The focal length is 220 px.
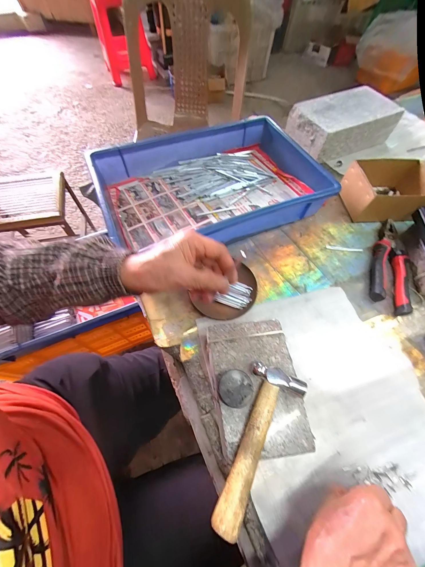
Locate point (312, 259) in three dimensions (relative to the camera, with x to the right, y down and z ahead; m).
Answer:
(0.192, -0.046, 0.423)

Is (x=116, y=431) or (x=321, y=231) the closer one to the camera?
(x=116, y=431)

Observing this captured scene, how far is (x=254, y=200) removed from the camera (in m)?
0.49

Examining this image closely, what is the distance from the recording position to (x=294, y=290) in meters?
0.39

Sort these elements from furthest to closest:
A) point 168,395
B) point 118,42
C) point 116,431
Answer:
point 118,42, point 168,395, point 116,431

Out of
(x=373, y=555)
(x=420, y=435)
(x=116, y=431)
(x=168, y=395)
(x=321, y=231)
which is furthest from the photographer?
(x=321, y=231)

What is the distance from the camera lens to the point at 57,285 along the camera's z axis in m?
0.24

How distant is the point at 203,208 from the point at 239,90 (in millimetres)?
578

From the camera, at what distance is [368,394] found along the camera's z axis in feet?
0.99

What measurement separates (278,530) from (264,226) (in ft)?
1.39

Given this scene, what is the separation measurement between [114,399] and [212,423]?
7.62 inches

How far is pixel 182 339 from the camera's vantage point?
34.2 cm

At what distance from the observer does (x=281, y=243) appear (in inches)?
17.47

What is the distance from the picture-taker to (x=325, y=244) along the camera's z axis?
1.446ft

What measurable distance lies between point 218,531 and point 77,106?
6.997 feet

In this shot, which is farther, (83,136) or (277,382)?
(83,136)

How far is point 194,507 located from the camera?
334mm

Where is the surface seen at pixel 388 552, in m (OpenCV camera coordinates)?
(0.149, 0.227, 0.190)

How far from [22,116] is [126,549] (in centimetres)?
241.8

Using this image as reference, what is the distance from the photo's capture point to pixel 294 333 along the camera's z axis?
355 mm

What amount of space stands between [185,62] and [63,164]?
1066mm

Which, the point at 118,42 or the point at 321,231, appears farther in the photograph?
the point at 118,42

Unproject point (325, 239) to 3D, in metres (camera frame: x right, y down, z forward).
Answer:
(0.228, -0.089, 0.446)
